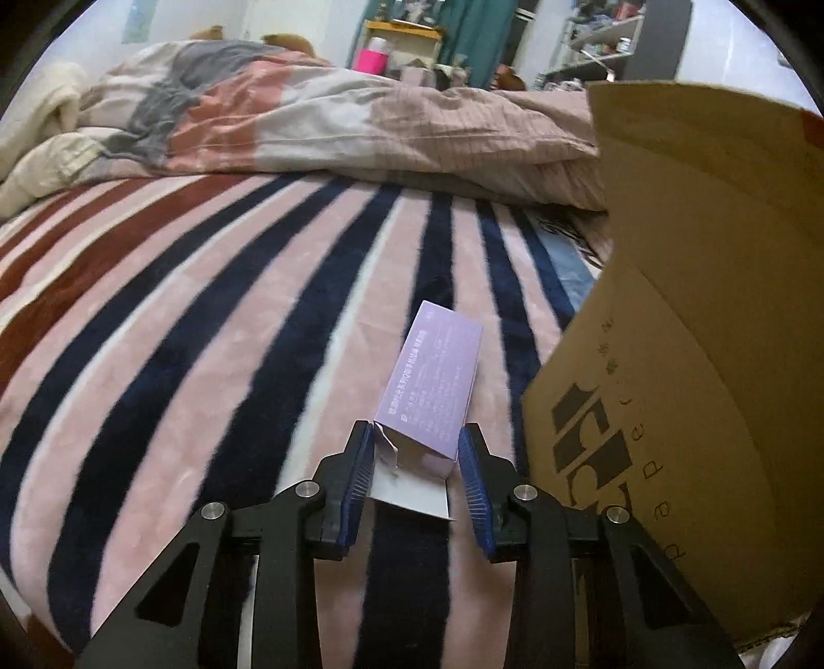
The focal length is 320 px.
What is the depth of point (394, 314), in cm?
20.5
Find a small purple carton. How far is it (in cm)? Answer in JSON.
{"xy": [422, 409], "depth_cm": 13.0}
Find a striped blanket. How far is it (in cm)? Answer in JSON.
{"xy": [199, 337], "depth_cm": 15.0}
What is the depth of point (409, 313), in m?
0.21
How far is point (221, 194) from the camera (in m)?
0.28
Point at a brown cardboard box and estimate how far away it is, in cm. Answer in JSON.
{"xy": [676, 403], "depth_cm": 6.4}
